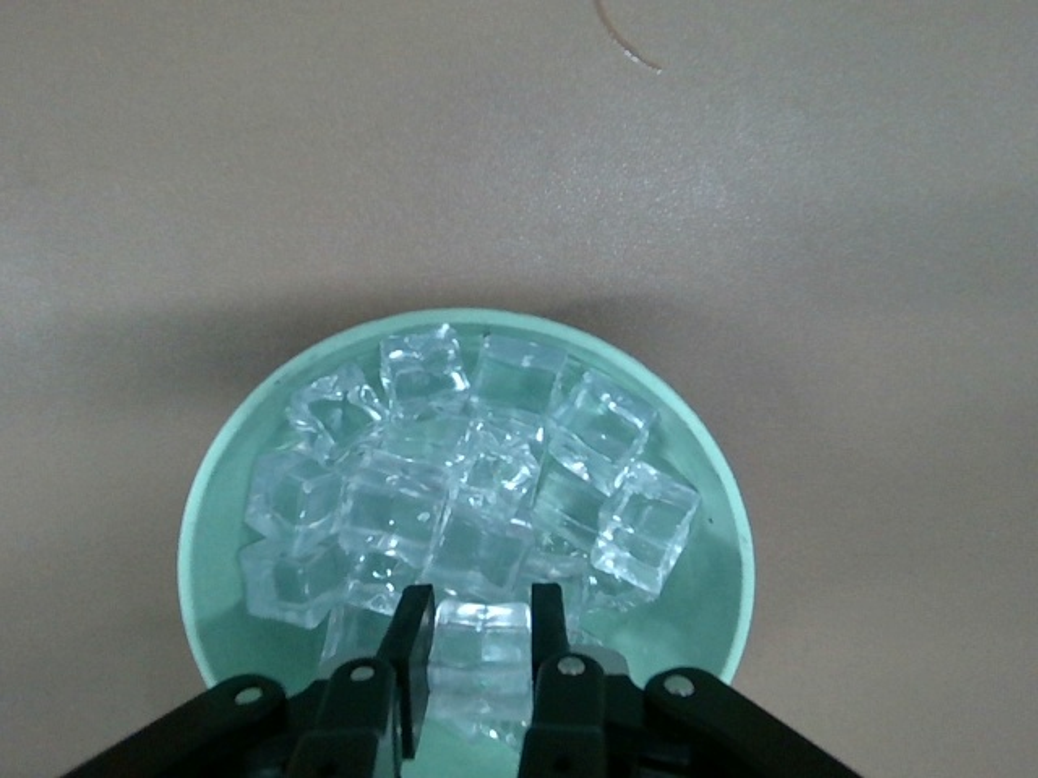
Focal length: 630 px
Compute the position of the ice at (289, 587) relative to the camera in cm. Axis convention: x right, y down, z forward.
[-6.0, 5.1, 16.1]

